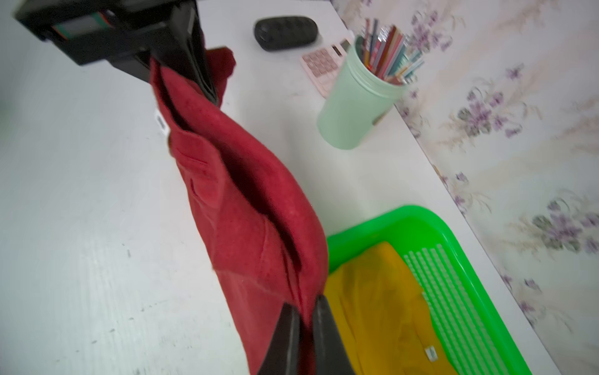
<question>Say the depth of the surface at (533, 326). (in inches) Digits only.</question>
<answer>17</answer>
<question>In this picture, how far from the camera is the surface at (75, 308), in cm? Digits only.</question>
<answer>23</answer>
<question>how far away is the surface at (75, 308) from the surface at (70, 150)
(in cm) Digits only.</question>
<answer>19</answer>
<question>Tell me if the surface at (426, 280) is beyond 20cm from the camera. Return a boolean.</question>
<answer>true</answer>
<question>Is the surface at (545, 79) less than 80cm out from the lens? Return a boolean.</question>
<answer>true</answer>
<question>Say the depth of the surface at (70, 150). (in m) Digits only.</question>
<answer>0.29</answer>
